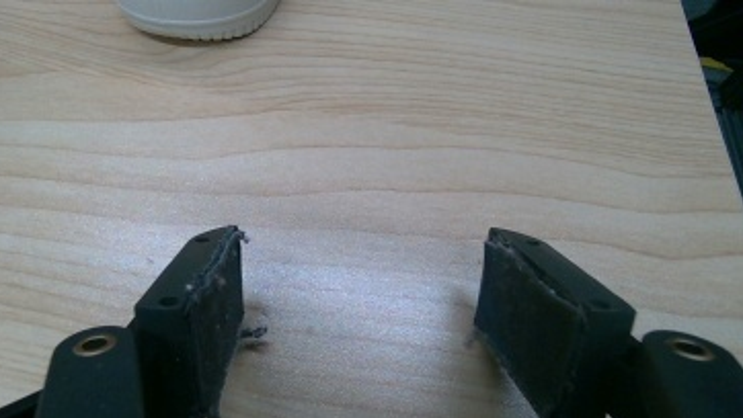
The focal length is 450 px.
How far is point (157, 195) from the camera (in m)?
0.123
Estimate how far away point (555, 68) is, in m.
0.151
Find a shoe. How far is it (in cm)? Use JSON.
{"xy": [218, 21], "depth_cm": 14.8}
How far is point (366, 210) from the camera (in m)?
0.122
